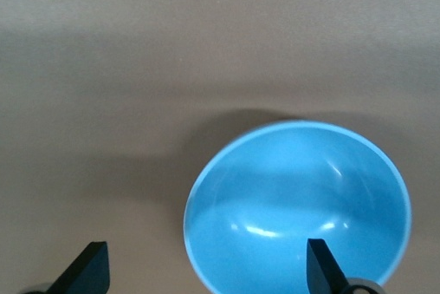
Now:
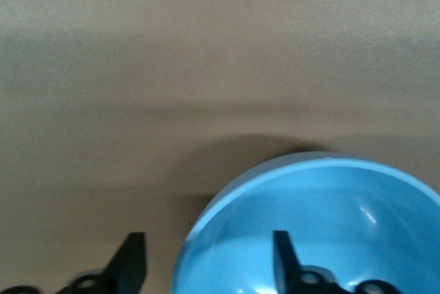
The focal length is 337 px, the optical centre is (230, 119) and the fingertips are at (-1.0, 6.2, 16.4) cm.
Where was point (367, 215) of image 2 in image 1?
[337, 174]
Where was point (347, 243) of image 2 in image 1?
[321, 197]
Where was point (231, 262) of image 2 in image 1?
[228, 206]
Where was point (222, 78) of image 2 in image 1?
[227, 63]
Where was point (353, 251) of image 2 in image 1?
[325, 204]
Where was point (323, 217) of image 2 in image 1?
[303, 175]
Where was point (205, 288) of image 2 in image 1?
[211, 226]
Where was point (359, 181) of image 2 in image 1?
[331, 146]
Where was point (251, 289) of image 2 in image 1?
[243, 227]
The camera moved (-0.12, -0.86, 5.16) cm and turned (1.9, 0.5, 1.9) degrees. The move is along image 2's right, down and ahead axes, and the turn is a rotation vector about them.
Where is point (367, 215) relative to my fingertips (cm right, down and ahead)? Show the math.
Same point in image 1: (337, 174)
Lens distortion: small
With the camera's turn undone = (337, 174) rotated by (-1.9, -0.5, -1.9) degrees = (336, 182)
Parallax in y = 182 - 215 = -33 px
Pixels from centre = 182 - 119 = 63 px
Depth = (focal length · move down - pixels from centre · move ahead) / parallax = (337 · (-0.86) - 63 · 5.16) / (-33) = (-289.82 - 325.08) / (-33) = -614.9 / (-33) = 18.6 cm
Right of the camera = (x - centre x) · depth / focal length = (367 - 230) · 18.6 / 337 = 7.6 cm
Down from the camera = (y - centre y) · depth / focal length = (215 - 119) · 18.6 / 337 = 5.3 cm
Offset = (right, down, depth) - fingertips = (7.6, 5.3, 18.6) - (-1.0, 6.2, 16.4) = (8.6, -0.9, 2.2) cm
Would the fingertips close on that exact spot? no
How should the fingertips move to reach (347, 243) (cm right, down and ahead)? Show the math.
Same point in image 1: (321, 197)
Lens distortion: small
With the camera's turn undone = (321, 197) rotated by (-1.9, -0.5, -1.9) degrees = (321, 206)
Parallax in y = 206 - 243 = -37 px
Pixels from centre = 206 - 119 = 87 px
Depth = (focal length · move down - pixels from centre · move ahead) / parallax = (337 · (-0.86) - 87 · 5.16) / (-37) = (-289.82 - 448.92) / (-37) = -738.74 / (-37) = 20.0 cm
Right of the camera = (x - centre x) · depth / focal length = (347 - 230) · 20.0 / 337 = 6.9 cm
Down from the camera = (y - centre y) · depth / focal length = (243 - 119) · 20.0 / 337 = 7.4 cm
Offset = (right, down, depth) - fingertips = (6.9, 7.4, 20.0) - (-1.0, 6.2, 16.4) = (7.9, 1.2, 3.6) cm
Would the fingertips close on that exact spot? no
